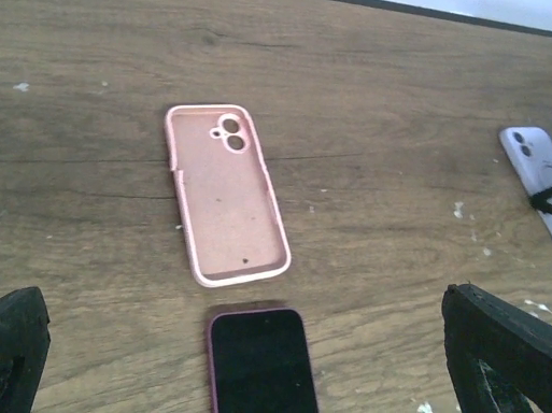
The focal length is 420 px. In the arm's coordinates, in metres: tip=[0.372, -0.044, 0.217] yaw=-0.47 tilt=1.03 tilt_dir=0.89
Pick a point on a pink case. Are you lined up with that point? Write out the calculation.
Pink case: pixel (235, 236)
Where the gripper would land if lowered straight down: (136, 382)
Offset right in the image ≈ 0.062 m
Offset up in the image ≈ 0.102 m
Image right, in the arm's axes = (cos(yaw), sin(yaw)) = (cos(-0.47), sin(-0.47)) = (0.892, -0.453)
Image up, in the arm's axes = (-sin(yaw), cos(yaw)) = (0.453, 0.892)
Move = offset right · image right + offset up · image up = 0.062 · (0.892, -0.453) + 0.102 · (0.453, 0.892) = (0.102, 0.063) m
New position = tip + move = (0.372, -0.044) + (0.102, 0.063) = (0.474, 0.019) m
Length of the move = √(0.102² + 0.063²) = 0.120 m
Lined up (within 0.02 m)? 0.120 ≥ 0.02, so no
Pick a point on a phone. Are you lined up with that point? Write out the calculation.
Phone: pixel (256, 347)
Where the gripper would land if lowered straight down: (136, 382)
Offset right in the image ≈ 0.076 m
Offset up in the image ≈ 0.022 m
Image right, in the arm's axes = (cos(yaw), sin(yaw)) = (cos(-0.47), sin(-0.47)) = (0.892, -0.453)
Image up, in the arm's axes = (-sin(yaw), cos(yaw)) = (0.453, 0.892)
Move = offset right · image right + offset up · image up = 0.076 · (0.892, -0.453) + 0.022 · (0.453, 0.892) = (0.078, -0.015) m
New position = tip + move = (0.372, -0.044) + (0.078, -0.015) = (0.450, -0.059) m
Length of the move = √(0.078² + (-0.015)²) = 0.079 m
Lined up (within 0.02 m)? 0.079 ≥ 0.02, so no
